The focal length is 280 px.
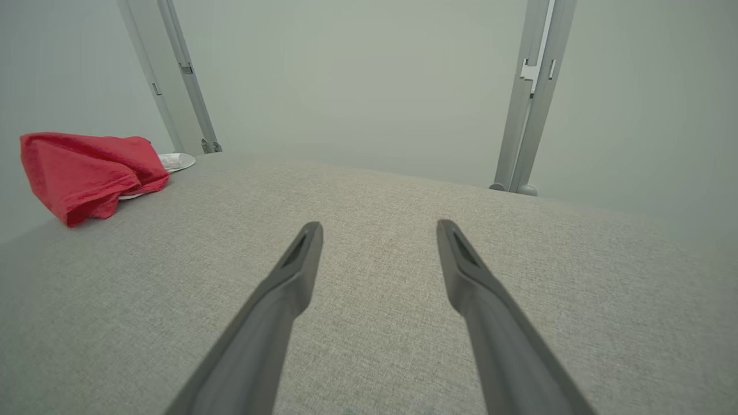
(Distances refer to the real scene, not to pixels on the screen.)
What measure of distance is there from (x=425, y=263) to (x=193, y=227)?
0.27 metres

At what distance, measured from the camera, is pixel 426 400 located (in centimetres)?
17.0

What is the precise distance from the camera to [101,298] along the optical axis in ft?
0.85

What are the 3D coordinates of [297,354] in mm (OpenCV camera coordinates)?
(-49, 104, 200)

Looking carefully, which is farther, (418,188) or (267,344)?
(418,188)

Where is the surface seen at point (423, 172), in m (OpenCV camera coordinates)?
(0.147, -0.090, 0.744)

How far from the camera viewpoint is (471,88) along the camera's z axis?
1.957 ft

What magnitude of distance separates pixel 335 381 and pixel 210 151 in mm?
1111

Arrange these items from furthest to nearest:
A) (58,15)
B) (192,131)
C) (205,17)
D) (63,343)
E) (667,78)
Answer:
(192,131)
(205,17)
(58,15)
(667,78)
(63,343)

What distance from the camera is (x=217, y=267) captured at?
278 mm

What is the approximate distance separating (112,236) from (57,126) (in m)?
0.61

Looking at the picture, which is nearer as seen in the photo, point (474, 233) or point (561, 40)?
point (474, 233)

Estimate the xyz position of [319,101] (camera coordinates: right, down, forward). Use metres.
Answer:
(-0.131, -0.288, 0.781)

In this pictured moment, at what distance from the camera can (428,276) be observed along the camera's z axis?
0.25m

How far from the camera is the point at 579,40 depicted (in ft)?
1.60

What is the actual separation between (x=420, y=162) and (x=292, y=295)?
0.69 metres

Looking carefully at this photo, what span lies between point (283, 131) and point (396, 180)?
0.58 meters

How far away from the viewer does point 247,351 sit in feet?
0.20

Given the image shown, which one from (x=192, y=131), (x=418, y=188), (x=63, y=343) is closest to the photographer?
(x=63, y=343)

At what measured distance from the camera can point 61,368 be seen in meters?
0.21

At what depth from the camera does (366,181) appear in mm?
427

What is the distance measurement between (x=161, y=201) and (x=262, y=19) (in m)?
0.58
